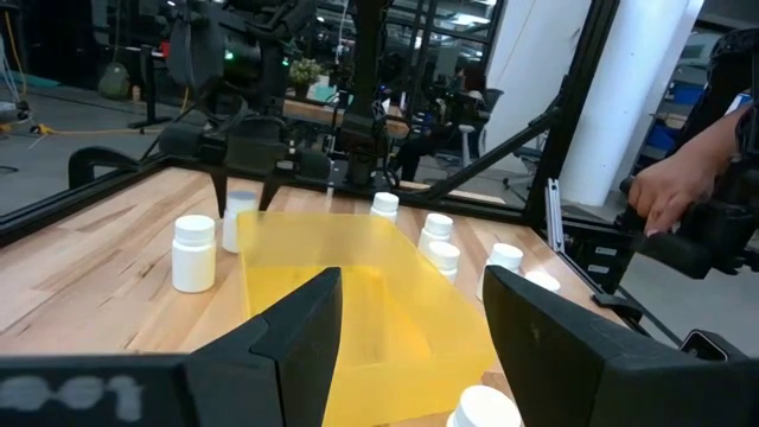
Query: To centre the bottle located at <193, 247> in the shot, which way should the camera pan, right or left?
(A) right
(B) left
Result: (B)
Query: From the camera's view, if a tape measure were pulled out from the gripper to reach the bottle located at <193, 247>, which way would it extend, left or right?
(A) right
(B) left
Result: (B)
